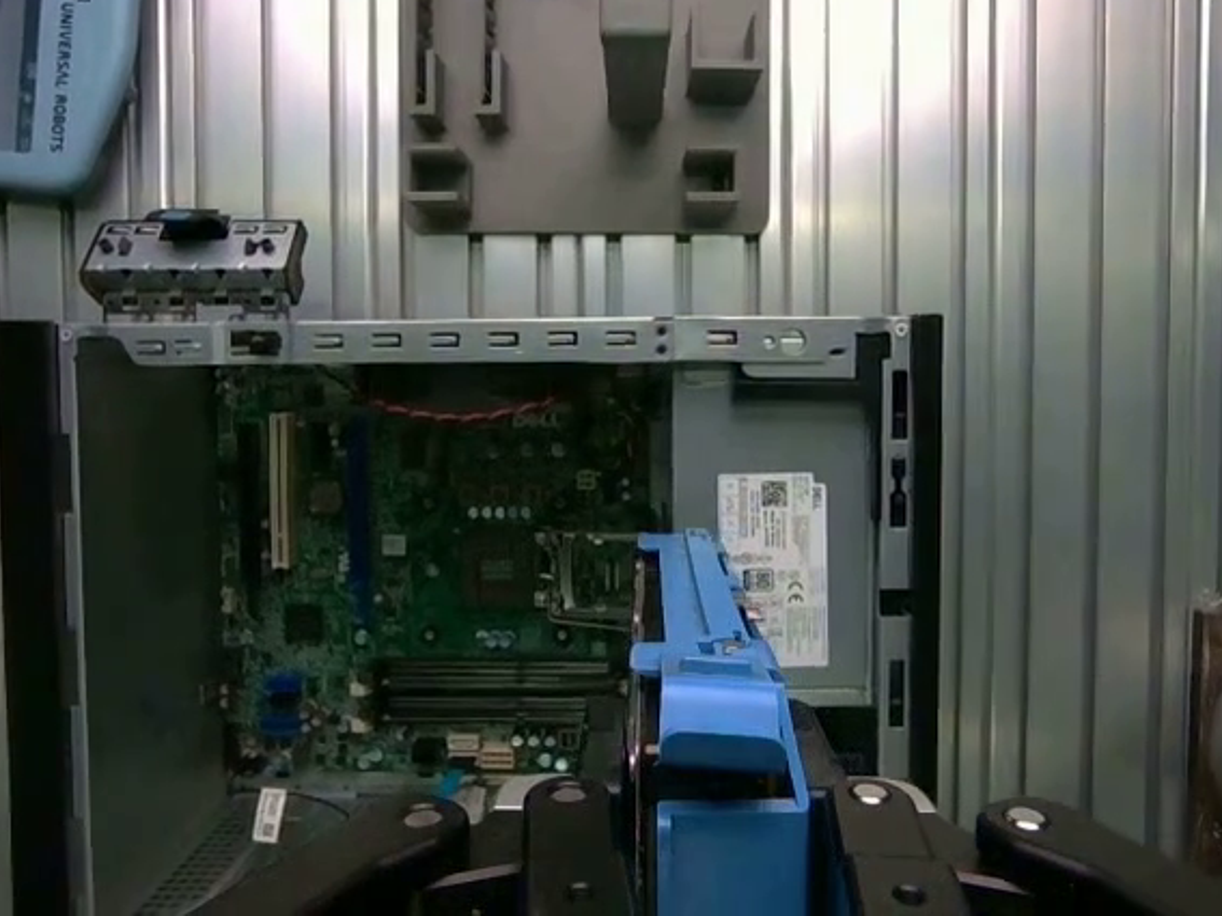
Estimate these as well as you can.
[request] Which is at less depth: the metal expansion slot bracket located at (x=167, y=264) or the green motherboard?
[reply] the metal expansion slot bracket
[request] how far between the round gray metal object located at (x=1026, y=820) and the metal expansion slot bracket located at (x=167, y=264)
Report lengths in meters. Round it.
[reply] 0.37 m
